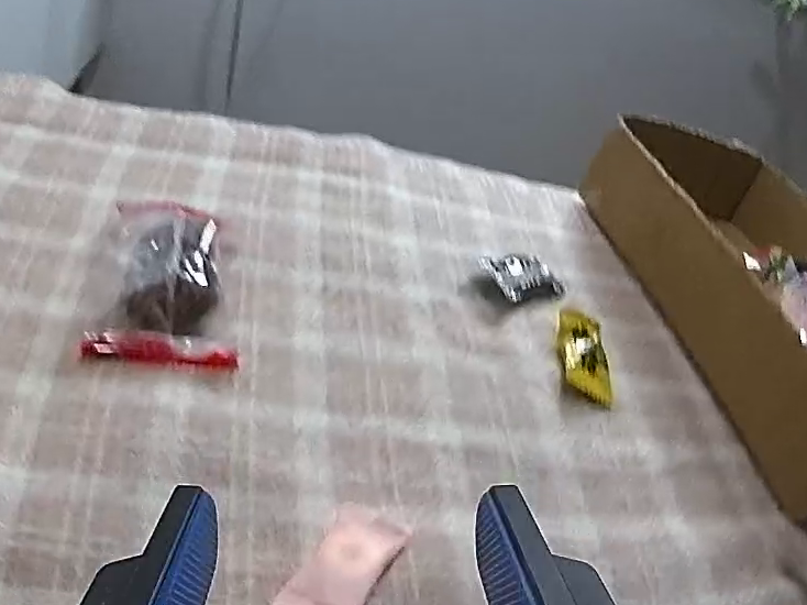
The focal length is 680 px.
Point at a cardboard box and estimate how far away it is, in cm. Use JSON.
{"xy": [680, 204], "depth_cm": 31.1}
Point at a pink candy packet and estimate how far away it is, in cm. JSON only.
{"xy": [325, 596], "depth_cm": 17.4}
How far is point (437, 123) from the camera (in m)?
0.787
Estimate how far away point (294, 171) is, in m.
0.337
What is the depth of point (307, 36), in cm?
70.9
